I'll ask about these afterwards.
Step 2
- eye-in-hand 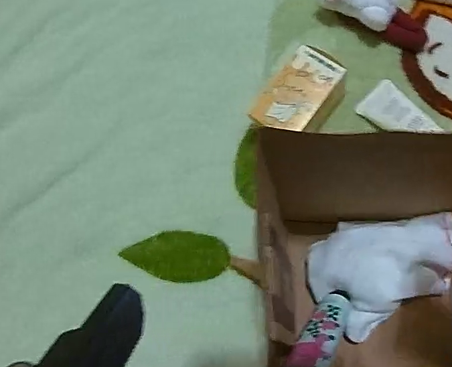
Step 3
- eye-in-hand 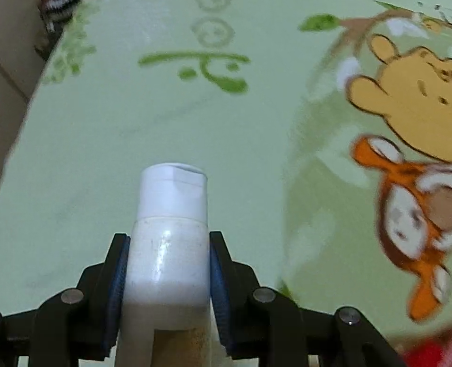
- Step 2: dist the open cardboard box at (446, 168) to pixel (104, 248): 28.0 centimetres.
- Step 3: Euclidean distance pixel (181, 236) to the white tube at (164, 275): 1.5 centimetres.
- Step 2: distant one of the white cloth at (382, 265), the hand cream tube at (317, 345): The white cloth.
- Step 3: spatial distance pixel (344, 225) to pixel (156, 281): 30.2 centimetres.
